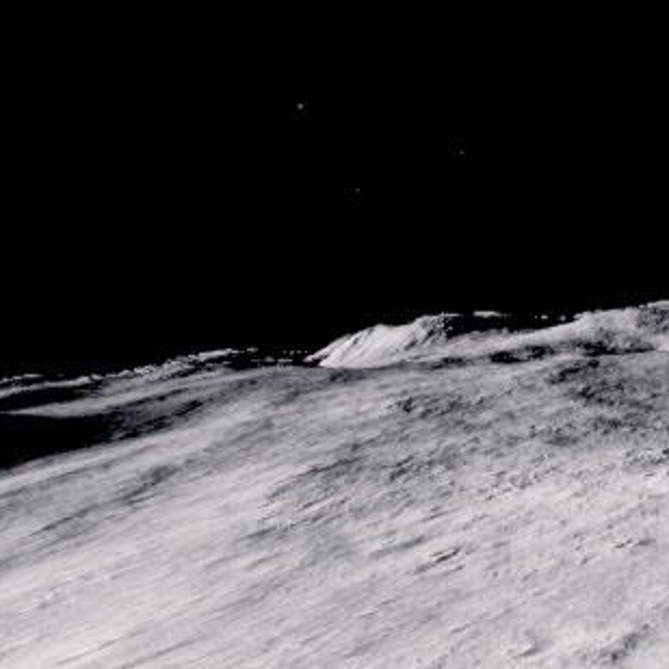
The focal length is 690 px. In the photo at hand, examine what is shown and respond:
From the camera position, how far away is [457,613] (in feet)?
43.7

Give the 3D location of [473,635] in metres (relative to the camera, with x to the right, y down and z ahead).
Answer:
(2.40, 5.18, 11.69)

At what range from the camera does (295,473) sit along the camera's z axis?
55800 millimetres

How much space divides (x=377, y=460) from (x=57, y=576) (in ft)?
80.6

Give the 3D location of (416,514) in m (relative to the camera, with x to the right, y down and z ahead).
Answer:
(3.80, 8.23, 31.01)

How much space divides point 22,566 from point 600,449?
37018mm

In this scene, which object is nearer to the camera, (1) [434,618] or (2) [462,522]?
(1) [434,618]

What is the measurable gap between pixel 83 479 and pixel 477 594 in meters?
66.2

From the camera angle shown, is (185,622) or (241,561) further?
(241,561)

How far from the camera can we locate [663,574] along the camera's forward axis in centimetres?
1287

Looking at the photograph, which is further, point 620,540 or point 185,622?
point 185,622

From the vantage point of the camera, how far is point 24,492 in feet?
238

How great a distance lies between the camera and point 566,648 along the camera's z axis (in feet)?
32.9

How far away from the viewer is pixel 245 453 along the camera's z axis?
230 feet

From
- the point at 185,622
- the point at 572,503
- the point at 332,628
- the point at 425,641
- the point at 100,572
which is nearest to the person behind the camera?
the point at 425,641

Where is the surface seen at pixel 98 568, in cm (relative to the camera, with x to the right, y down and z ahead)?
(-1245, 1267, 3804)

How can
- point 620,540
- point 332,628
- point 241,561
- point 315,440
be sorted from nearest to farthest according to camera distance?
point 332,628 < point 620,540 < point 241,561 < point 315,440

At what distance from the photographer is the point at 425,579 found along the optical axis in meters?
17.3

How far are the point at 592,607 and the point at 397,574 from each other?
7662 mm

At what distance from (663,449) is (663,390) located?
101 ft

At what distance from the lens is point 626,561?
1455 centimetres

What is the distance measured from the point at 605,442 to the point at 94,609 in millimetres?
33403

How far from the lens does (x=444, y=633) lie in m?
12.2
